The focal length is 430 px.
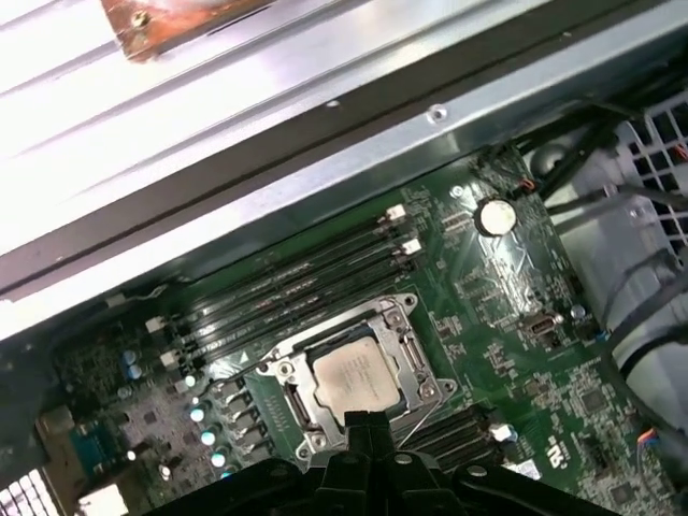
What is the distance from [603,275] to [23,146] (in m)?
0.378

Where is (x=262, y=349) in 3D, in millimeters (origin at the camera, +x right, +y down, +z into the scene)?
(-46, 51, 251)

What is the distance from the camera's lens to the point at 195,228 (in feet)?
0.332

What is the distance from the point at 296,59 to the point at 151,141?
108 mm

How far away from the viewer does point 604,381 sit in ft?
0.821

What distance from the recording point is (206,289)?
250 millimetres

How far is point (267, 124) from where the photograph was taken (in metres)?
0.278

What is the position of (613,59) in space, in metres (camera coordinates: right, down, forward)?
(0.066, -0.049, 0.103)

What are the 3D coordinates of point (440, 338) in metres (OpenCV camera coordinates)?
(0.058, 0.044, 0.250)

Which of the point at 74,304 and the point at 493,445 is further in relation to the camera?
the point at 493,445

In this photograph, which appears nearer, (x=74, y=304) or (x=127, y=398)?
(x=74, y=304)

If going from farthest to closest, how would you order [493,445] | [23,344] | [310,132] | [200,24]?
1. [200,24]
2. [493,445]
3. [23,344]
4. [310,132]

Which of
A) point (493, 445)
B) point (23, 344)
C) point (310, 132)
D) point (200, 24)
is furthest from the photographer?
point (200, 24)

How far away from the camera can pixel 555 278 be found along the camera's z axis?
0.250 meters

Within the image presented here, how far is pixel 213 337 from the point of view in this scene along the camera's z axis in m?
0.249

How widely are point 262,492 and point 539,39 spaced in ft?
0.398

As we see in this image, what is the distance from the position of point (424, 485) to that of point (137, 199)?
0.310ft

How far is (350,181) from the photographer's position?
0.106m

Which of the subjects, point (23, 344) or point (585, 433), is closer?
point (23, 344)

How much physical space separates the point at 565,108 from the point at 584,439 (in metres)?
0.196

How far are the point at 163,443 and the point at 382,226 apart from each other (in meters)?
0.182

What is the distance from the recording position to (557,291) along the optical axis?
0.250 meters

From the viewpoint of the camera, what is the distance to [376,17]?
0.275 metres
